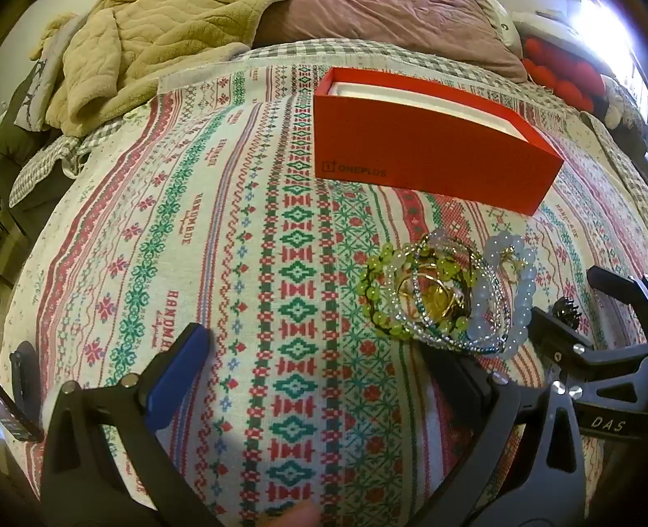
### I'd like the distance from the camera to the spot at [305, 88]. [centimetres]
That's 27.3cm.

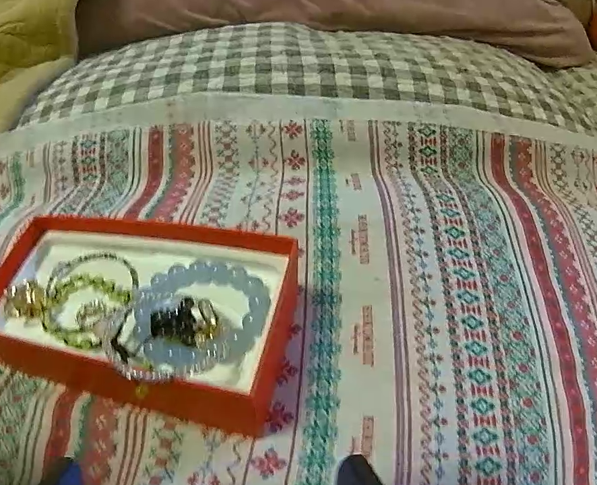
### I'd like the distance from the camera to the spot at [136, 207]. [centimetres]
That's 31.9cm.

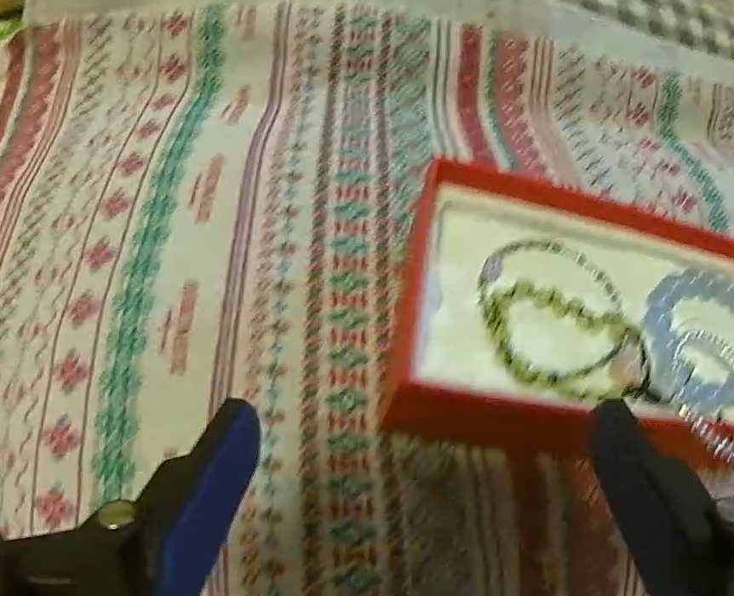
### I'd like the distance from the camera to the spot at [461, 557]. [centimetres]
That's 17.0cm.

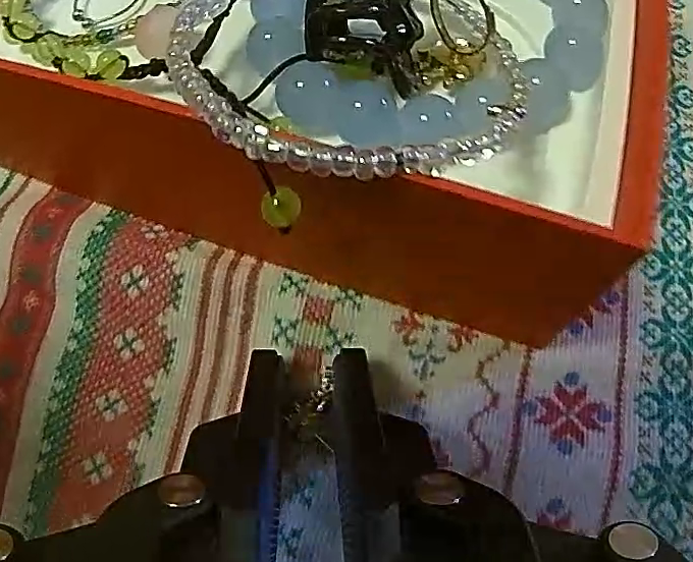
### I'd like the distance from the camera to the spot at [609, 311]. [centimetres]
That's 12.9cm.

